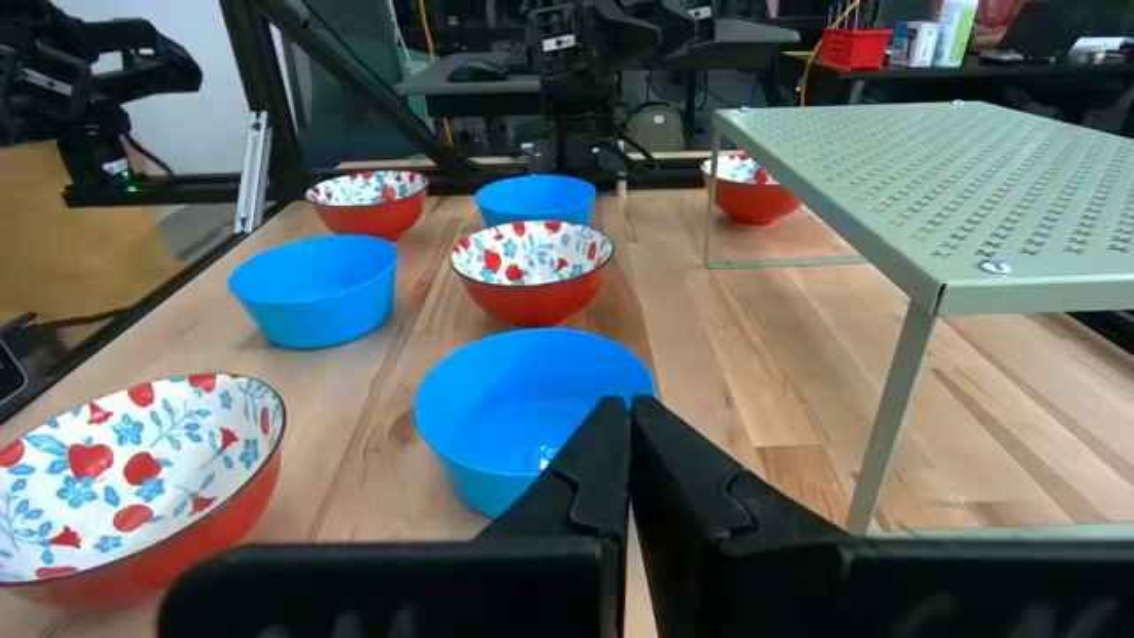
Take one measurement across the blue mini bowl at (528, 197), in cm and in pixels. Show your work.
Real size ≈ 11.8 cm
Opposite edges: (477, 200), (594, 198)
Apparent size = √((594 - 477)² + (200 - 198)²) = 117 px
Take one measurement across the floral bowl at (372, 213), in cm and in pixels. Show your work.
Real size ≈ 9.9 cm
Opposite edges: (316, 205), (422, 205)
Apparent size = 422 - 316 = 106 px
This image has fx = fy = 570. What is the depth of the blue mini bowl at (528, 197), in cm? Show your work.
Depth = focal length · real size / apparent size = 570 · 11.8 / 117 = 57.5 cm
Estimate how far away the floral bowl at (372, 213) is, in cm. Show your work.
Depth = focal length · real size / apparent size = 570 · 9.9 / 106 = 53.2 cm
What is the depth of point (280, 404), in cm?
26.7
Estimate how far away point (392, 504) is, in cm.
28.9
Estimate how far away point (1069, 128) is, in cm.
37.4
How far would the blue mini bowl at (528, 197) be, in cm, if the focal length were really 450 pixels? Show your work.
Depth = focal length · real size / apparent size = 450 · 11.8 / 117 = 45.4 cm
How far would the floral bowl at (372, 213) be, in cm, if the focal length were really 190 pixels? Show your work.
Depth = focal length · real size / apparent size = 190 · 9.9 / 106 = 17.7 cm
